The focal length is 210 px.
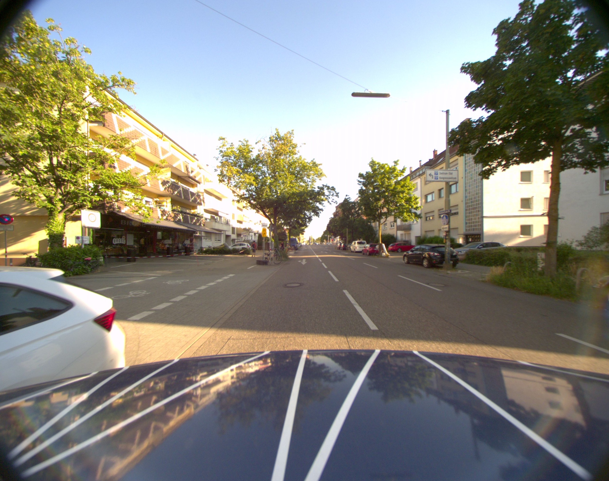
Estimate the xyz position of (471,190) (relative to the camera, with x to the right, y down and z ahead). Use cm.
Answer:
(1843, -581, 2373)

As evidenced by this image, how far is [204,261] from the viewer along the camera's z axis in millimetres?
17677

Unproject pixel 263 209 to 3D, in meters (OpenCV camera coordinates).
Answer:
(-3.70, -2.88, 18.66)

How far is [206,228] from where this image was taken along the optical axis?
83.2 feet

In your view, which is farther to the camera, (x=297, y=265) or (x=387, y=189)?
(x=387, y=189)

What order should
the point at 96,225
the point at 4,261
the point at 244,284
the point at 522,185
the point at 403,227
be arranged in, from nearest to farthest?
the point at 244,284, the point at 96,225, the point at 4,261, the point at 522,185, the point at 403,227

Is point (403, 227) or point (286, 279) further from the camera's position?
point (403, 227)

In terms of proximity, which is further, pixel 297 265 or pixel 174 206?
pixel 174 206

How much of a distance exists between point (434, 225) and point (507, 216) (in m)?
8.95

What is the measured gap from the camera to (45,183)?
10669 millimetres

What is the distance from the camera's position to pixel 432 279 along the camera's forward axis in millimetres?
9343

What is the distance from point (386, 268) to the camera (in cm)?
1330

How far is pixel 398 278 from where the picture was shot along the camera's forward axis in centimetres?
914

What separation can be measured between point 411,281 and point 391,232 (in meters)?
40.6

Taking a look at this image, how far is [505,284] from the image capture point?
7.53 m

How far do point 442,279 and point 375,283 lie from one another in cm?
363

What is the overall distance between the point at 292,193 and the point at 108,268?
14.1 m

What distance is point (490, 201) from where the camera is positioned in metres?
21.7

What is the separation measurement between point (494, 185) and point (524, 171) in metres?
3.56

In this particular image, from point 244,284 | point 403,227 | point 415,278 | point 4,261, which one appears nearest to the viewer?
point 244,284

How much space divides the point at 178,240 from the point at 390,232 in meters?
40.1

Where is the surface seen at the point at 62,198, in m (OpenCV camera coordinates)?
(-12.49, -2.27, 10.96)

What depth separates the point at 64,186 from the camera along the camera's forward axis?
36.5 ft
